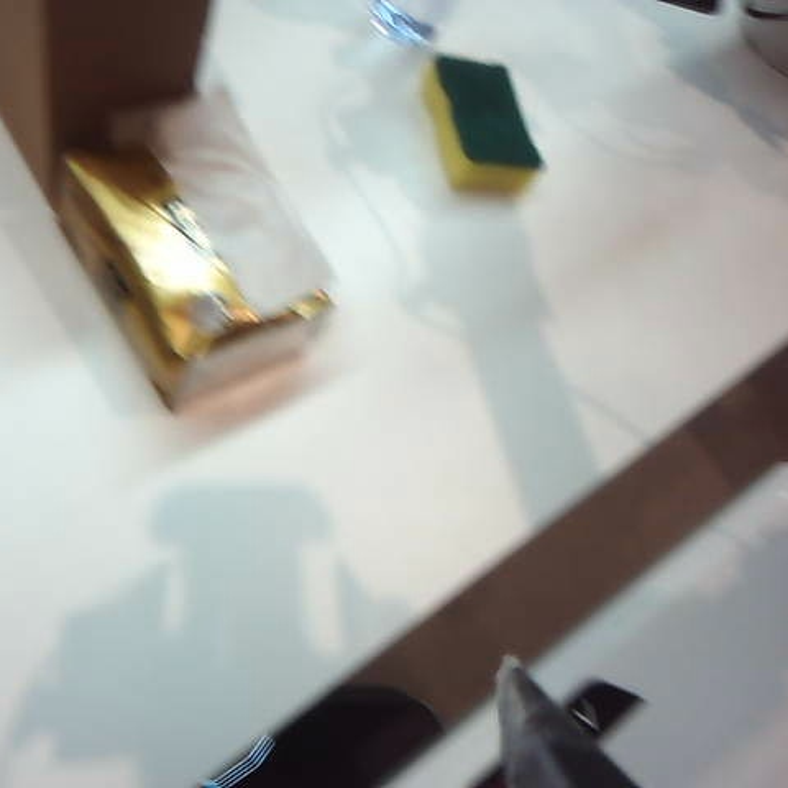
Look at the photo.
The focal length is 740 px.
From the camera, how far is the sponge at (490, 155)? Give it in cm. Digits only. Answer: 55.7
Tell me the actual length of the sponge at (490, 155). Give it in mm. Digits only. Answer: 111
